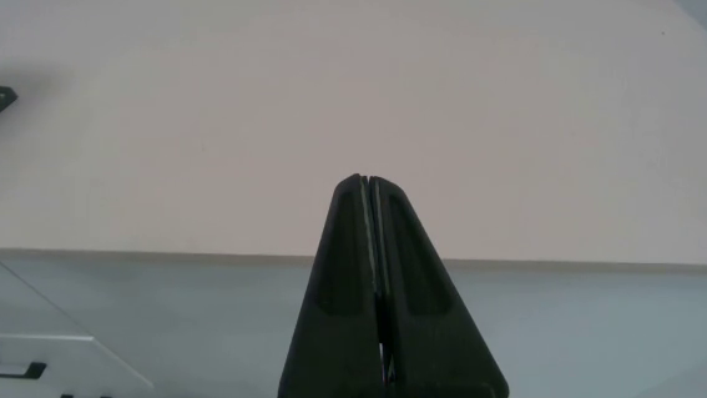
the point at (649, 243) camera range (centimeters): 32.7
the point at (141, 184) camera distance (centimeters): 34.6
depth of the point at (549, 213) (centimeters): 34.2
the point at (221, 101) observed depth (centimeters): 41.5
